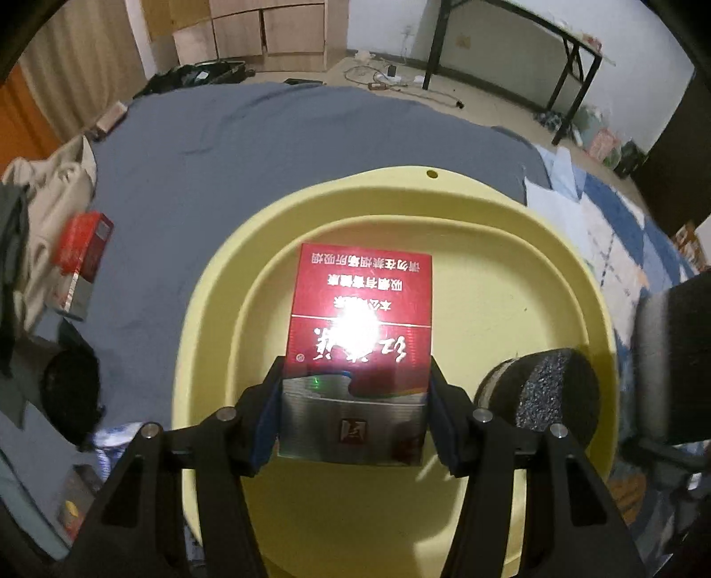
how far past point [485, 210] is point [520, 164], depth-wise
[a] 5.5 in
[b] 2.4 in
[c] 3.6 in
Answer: b
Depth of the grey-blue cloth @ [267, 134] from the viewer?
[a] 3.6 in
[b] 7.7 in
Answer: b
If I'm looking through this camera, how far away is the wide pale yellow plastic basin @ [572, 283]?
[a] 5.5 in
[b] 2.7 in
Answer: a
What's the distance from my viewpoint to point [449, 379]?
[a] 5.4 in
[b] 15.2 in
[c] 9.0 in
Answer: a
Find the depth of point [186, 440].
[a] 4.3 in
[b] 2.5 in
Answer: b
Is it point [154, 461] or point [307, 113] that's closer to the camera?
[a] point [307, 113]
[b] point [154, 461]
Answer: b
